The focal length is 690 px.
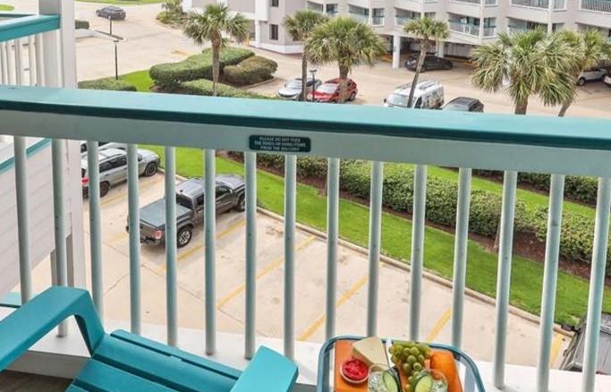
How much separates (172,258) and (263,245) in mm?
2266

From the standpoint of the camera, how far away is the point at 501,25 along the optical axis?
4.51 m

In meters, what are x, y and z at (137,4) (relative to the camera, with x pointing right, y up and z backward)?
(-0.79, 0.90, -3.25)

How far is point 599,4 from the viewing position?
4.30 m

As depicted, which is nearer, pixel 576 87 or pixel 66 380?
pixel 66 380

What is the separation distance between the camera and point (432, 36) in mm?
3986

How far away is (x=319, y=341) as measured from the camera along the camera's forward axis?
1740 millimetres

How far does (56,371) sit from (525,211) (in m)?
1.90

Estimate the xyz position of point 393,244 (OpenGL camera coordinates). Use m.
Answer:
(0.48, -0.27, -3.80)

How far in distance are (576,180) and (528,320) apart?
1808 millimetres

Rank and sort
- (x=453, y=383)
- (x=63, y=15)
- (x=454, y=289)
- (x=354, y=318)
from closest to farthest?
(x=453, y=383)
(x=454, y=289)
(x=354, y=318)
(x=63, y=15)

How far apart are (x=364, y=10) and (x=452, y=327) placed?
3.56 metres

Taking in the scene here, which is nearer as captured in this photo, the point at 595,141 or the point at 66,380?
the point at 595,141

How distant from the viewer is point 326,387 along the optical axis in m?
1.14

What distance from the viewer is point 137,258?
61.3 inches

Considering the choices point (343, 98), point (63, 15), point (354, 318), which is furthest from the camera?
point (63, 15)

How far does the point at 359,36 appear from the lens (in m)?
4.30

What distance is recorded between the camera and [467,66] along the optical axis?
4.26 metres

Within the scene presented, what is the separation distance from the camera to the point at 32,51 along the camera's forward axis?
13.5ft

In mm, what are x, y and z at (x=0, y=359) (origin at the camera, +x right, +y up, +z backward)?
(-444, -238, -1022)

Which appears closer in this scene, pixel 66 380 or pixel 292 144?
pixel 292 144

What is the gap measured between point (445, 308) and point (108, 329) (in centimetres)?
114

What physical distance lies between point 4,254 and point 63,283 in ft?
8.25
